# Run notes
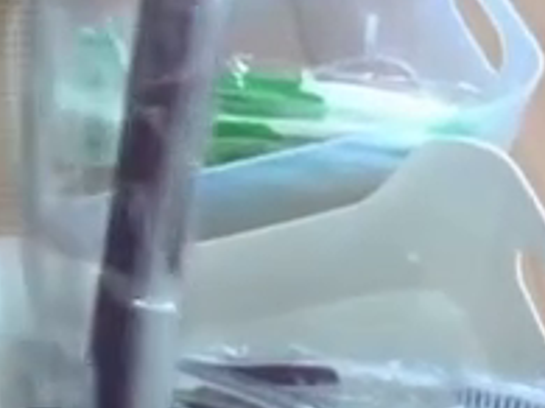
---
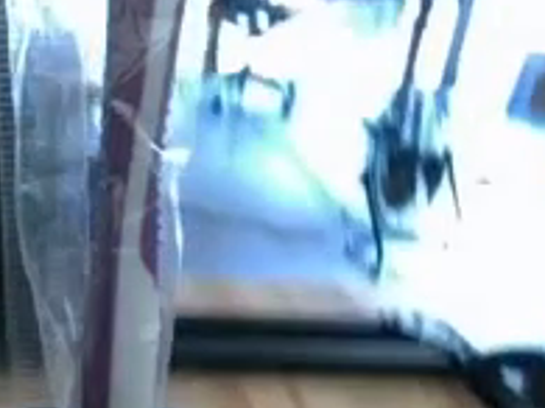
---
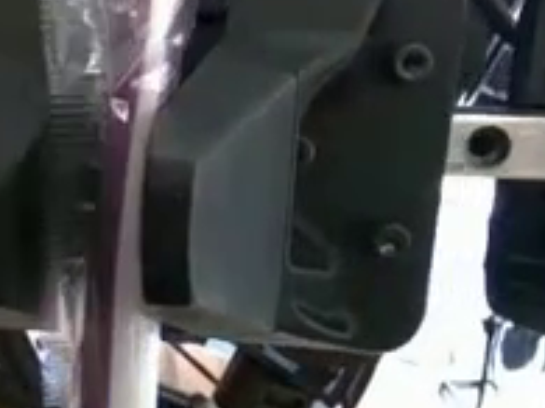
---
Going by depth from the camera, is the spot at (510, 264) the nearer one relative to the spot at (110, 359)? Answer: No
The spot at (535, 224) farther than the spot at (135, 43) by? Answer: Approx. 2.6in
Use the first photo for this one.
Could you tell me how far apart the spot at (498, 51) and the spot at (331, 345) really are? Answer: Approx. 6.1in
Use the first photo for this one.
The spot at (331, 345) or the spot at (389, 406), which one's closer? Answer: The spot at (389, 406)
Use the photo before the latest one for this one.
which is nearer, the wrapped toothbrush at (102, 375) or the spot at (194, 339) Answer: The wrapped toothbrush at (102, 375)
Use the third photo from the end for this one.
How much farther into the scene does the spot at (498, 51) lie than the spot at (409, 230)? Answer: Approx. 3.0in
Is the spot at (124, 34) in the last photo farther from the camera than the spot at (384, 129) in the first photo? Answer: No
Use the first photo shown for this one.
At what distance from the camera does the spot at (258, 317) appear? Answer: Approx. 14.6in
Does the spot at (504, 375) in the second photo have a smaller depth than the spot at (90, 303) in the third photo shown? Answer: No
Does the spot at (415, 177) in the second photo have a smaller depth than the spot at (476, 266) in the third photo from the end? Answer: No
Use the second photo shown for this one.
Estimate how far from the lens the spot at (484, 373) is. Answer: Approx. 30.3in
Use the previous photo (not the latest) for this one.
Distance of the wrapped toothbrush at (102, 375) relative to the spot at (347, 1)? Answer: Approx. 181.2in
